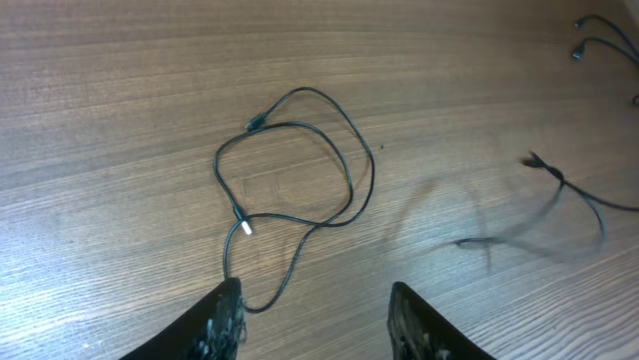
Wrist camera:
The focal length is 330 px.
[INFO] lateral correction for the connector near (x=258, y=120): left 3 inches
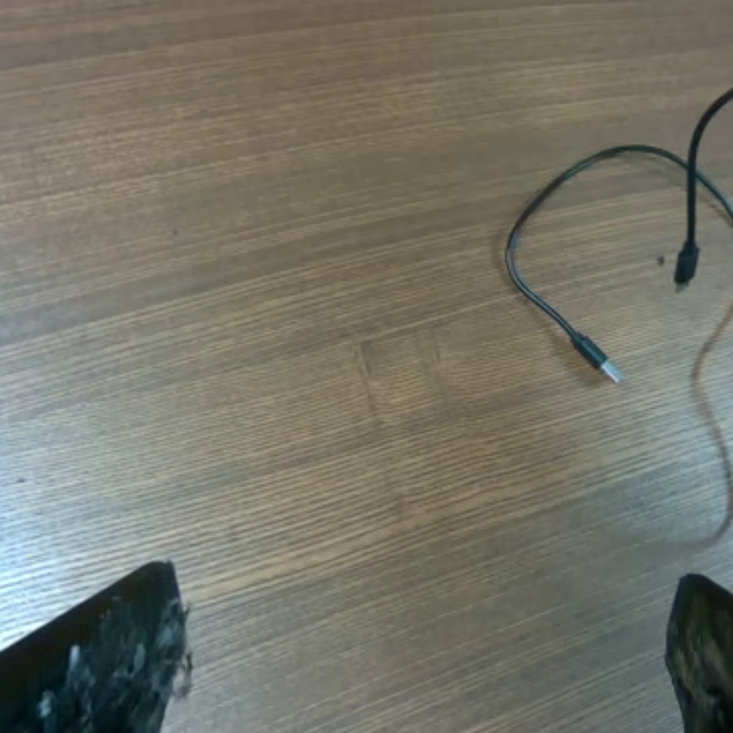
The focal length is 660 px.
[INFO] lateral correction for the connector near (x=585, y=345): right 3 inches
